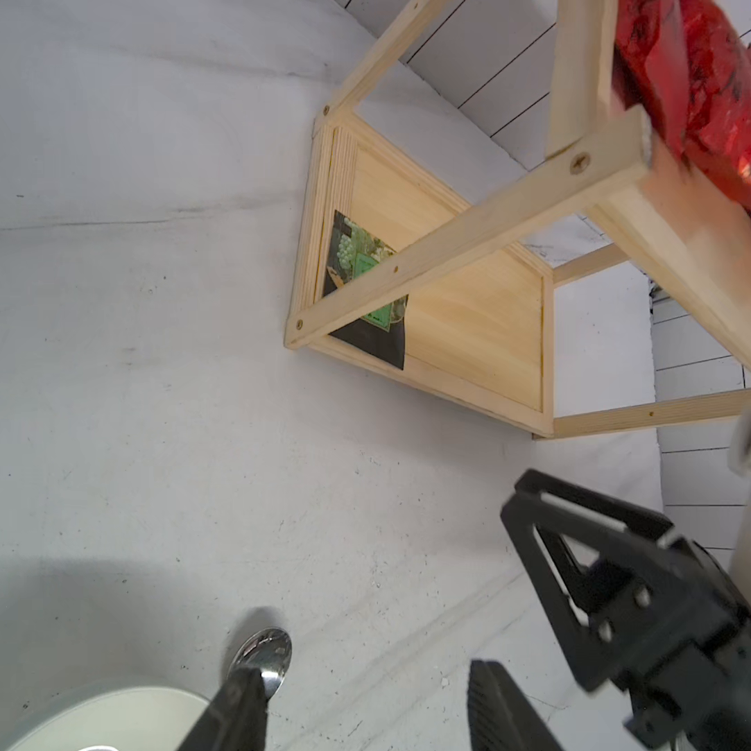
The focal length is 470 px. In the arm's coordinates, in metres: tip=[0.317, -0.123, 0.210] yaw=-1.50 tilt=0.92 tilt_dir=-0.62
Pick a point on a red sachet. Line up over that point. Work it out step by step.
Red sachet: pixel (648, 36)
Going straight down, the gripper lands at: (116, 582)
Error right in the image ≈ 0.115 m
Error up in the image ≈ 0.199 m
Image right, in the arm's axes = (cos(yaw), sin(yaw)) = (cos(-1.50), sin(-1.50)) = (0.071, -0.997)
Image up, in the arm's axes = (-sin(yaw), cos(yaw)) = (0.997, 0.071)
Move = error right × image right + error up × image up = 0.115 × (0.071, -0.997) + 0.199 × (0.997, 0.071) = (0.207, -0.101) m
Target = tip + move = (0.317, -0.123) + (0.207, -0.101) = (0.524, -0.224) m
Distance to move = √(0.207² + (-0.101)²) = 0.230 m
Lined up to begin with (within 0.02 m)? 0.230 ≥ 0.02, so no
